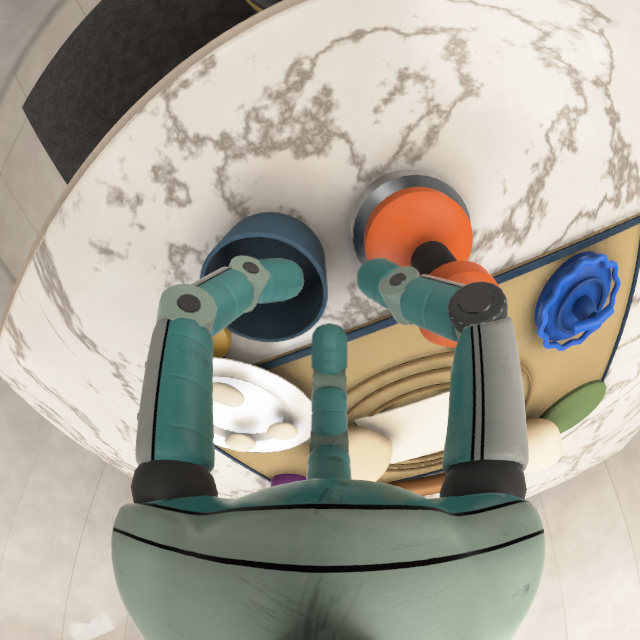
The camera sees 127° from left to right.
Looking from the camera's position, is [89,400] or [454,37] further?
[89,400]

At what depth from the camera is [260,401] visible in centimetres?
34.3

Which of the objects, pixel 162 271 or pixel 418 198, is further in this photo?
pixel 162 271

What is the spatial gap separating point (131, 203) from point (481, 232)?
11.65 inches

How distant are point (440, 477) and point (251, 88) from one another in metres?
0.674

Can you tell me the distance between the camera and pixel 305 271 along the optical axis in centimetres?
23.2

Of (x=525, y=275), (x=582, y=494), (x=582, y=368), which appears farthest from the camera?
(x=582, y=494)

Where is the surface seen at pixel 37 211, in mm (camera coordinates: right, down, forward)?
(-1344, -516, 837)

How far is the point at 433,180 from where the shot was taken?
16.6cm

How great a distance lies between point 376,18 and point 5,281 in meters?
2.129

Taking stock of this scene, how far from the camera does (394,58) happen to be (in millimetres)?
131

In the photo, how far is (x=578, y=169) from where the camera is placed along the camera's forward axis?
0.519ft

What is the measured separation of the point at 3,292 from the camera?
38.18 inches

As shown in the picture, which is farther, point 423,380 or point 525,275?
point 423,380

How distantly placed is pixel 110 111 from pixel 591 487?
265.5cm

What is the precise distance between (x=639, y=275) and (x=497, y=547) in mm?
454

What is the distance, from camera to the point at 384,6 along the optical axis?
10.5 centimetres

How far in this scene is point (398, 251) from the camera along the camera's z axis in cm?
17.5

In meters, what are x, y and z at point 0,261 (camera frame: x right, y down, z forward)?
(-1.961, -0.359, 0.962)

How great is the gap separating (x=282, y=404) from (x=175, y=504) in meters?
0.312

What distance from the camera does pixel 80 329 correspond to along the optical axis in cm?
28.9

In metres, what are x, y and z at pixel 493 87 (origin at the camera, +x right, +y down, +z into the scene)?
(0.125, -0.167, 0.133)

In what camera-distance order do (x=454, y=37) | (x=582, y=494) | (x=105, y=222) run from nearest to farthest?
(x=454, y=37), (x=105, y=222), (x=582, y=494)
